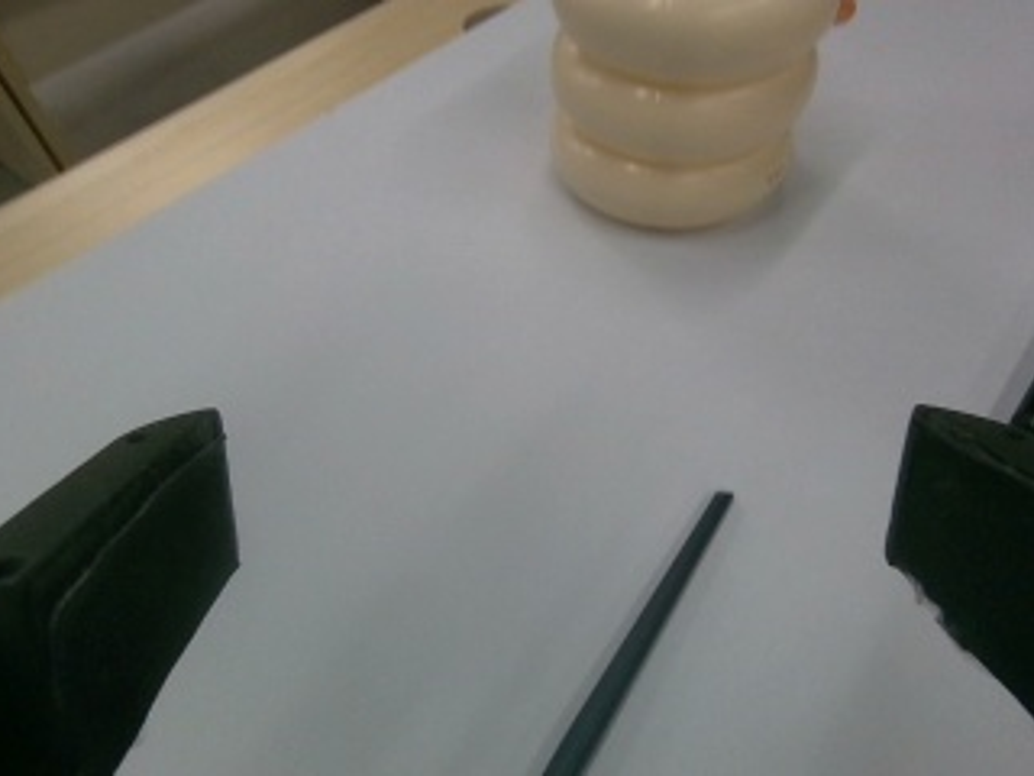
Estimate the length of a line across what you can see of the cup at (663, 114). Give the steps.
Actual span ≈ 9.1 cm
Opposite edges: (557, 114), (799, 114)
Span in the image = 799 − 557 = 242 px
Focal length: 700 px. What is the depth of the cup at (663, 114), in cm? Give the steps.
Distance = focal length × actual span / span in the image = 700 × 9.1 / 242 = 26.3 cm
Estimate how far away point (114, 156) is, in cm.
38.8
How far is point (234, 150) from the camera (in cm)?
38.4
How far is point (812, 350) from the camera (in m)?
0.255
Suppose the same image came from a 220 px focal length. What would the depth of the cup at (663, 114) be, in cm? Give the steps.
Distance = focal length × actual span / span in the image = 220 × 9.1 / 242 = 8.3 cm
